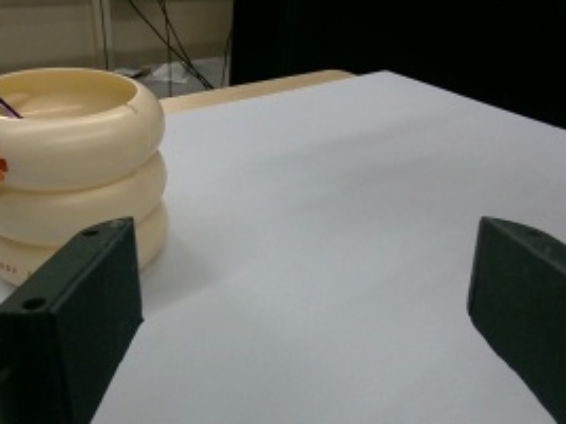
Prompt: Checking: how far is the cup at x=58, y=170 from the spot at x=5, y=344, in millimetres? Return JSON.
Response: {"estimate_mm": 163}

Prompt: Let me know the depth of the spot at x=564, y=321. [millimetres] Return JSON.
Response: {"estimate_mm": 77}

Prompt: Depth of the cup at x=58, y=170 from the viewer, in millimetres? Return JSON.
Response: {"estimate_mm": 207}

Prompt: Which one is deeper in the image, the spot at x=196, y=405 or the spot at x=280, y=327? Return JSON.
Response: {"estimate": "spot at x=280, y=327"}

